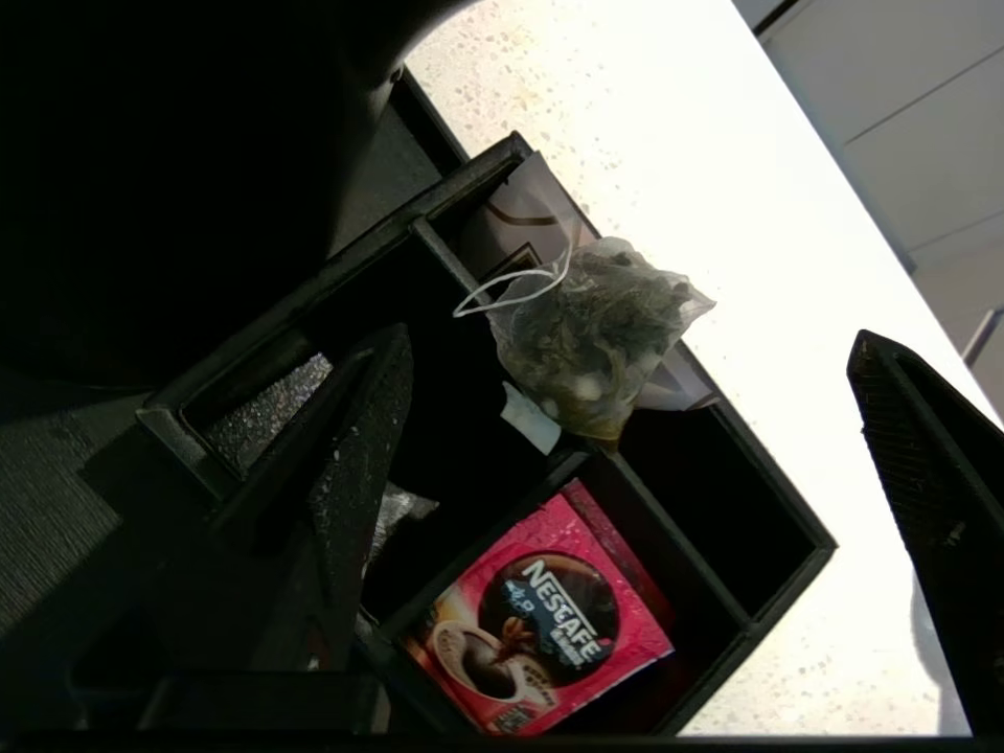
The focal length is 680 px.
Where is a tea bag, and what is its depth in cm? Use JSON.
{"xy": [596, 335], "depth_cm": 17.2}
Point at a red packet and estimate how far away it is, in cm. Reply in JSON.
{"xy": [545, 637], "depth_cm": 22.0}
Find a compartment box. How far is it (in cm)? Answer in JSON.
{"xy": [576, 503], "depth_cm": 22.3}
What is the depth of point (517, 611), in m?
0.22
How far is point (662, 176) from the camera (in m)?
0.35
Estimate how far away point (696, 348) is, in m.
0.34
